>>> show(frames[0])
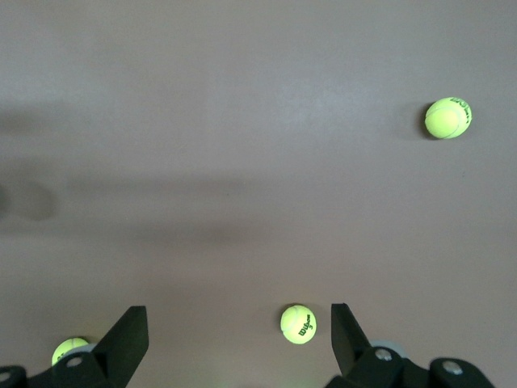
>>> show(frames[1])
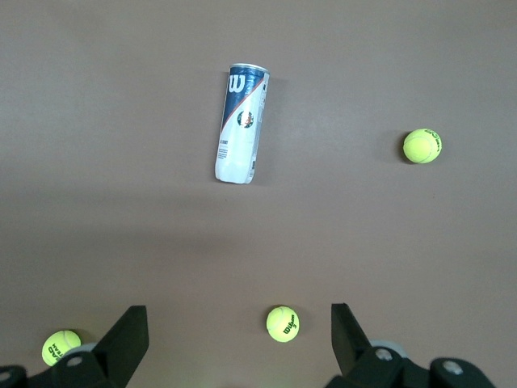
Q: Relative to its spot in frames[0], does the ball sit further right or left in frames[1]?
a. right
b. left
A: a
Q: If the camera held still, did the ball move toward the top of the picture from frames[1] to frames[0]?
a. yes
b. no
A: b
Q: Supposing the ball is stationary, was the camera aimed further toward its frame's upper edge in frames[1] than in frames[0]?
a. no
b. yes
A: a
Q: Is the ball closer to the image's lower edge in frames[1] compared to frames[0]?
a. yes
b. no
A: b
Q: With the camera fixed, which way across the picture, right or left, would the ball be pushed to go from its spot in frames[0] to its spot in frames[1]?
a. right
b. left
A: a
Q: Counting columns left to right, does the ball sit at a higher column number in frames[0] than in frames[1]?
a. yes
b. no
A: b
